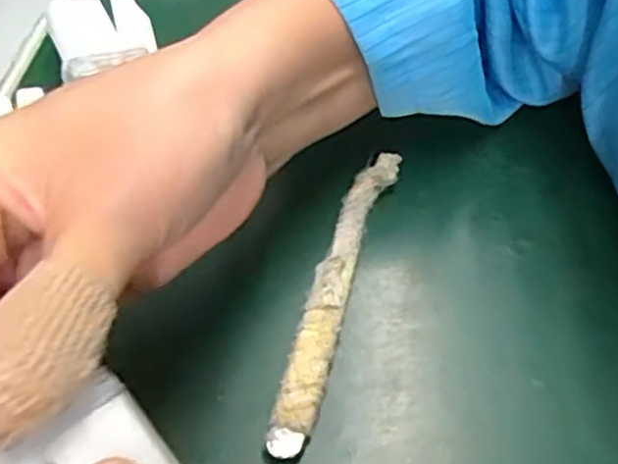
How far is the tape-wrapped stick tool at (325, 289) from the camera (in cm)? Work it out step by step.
Edges: (379, 153), (277, 463)
Actual size parallel to the image plane ≈ 11.2 cm
Size in the image = sqrt((379 - 277)^2 + (463 - 153)^2) = 326 px
Focal length ≈ 690 px
Depth = focal length * actual size / size in the image = 690 * 11.2 / 326 = 23.7 cm
